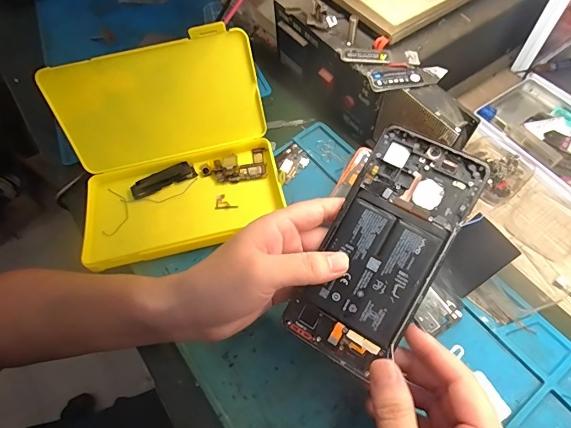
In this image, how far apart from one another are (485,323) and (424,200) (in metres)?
0.128

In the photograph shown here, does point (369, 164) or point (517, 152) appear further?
point (517, 152)

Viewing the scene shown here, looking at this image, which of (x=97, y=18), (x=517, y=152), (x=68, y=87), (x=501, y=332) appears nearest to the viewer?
(x=501, y=332)

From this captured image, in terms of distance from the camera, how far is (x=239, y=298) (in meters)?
0.221

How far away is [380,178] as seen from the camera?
0.258m

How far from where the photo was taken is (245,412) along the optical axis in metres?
0.280

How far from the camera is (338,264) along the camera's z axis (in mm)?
245

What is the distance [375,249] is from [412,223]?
0.030 m

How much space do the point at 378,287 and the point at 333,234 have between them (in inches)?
1.86

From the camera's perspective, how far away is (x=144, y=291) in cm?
25.1

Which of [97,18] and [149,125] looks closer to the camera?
[149,125]

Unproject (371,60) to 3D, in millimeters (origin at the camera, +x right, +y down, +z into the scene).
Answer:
(78, -140, 332)

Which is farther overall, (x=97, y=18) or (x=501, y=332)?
(x=97, y=18)

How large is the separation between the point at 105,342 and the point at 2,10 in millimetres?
569

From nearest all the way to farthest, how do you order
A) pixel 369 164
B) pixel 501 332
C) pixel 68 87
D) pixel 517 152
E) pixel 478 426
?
1. pixel 478 426
2. pixel 369 164
3. pixel 501 332
4. pixel 68 87
5. pixel 517 152

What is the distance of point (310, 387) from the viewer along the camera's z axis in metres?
0.285

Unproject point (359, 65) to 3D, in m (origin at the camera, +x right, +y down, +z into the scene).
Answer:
(0.067, -0.135, 0.331)

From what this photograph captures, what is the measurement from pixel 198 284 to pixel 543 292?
289 mm

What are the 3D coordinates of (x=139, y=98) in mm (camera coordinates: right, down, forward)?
(-146, -115, 365)

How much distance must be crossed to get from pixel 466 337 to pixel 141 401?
0.427 meters

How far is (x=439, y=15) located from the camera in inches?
13.65

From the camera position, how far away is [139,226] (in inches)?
14.27

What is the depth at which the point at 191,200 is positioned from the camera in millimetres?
372
